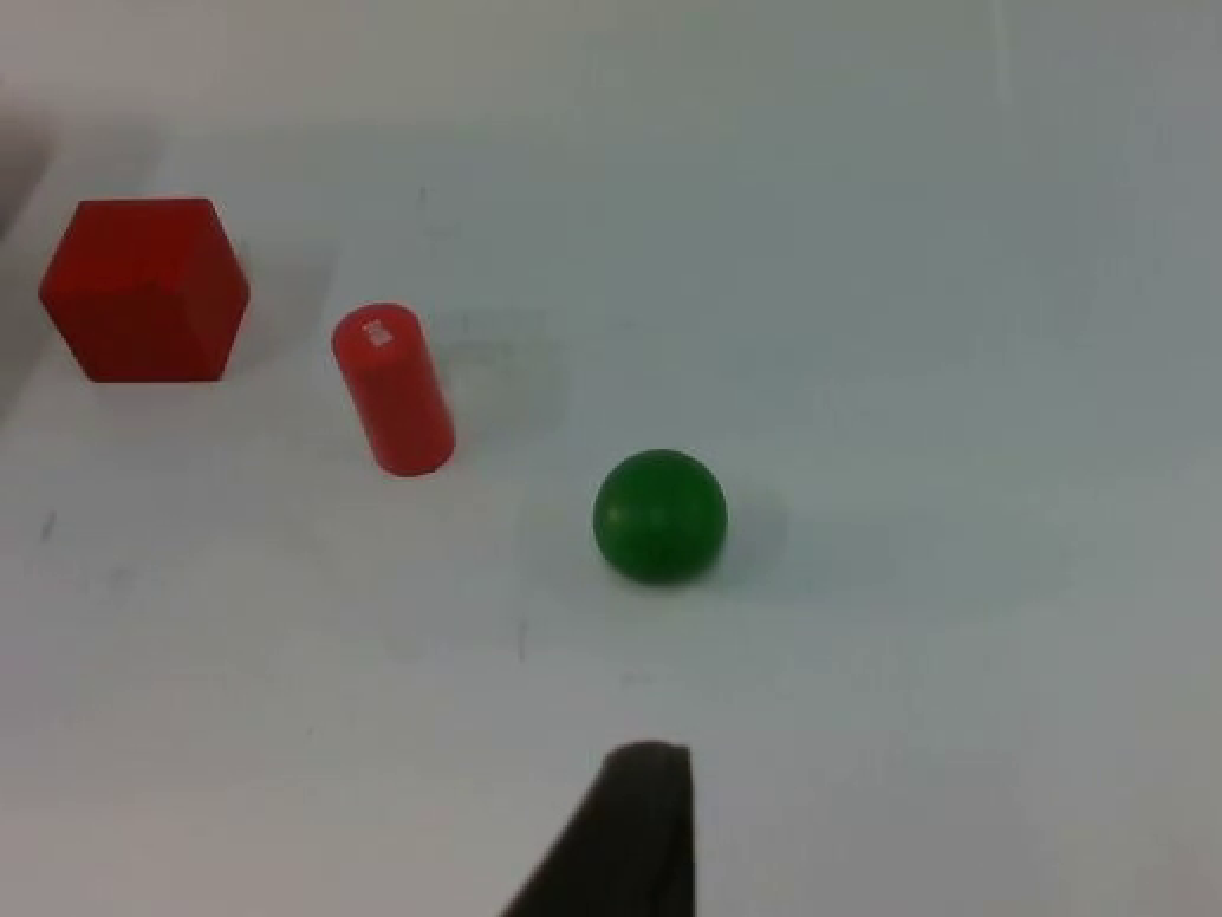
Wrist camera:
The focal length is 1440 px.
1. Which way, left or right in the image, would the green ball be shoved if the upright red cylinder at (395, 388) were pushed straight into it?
right
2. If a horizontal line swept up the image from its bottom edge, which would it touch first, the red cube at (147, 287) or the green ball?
the green ball
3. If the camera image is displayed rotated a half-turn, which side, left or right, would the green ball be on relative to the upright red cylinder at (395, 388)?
left
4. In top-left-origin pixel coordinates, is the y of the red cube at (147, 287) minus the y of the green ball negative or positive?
negative
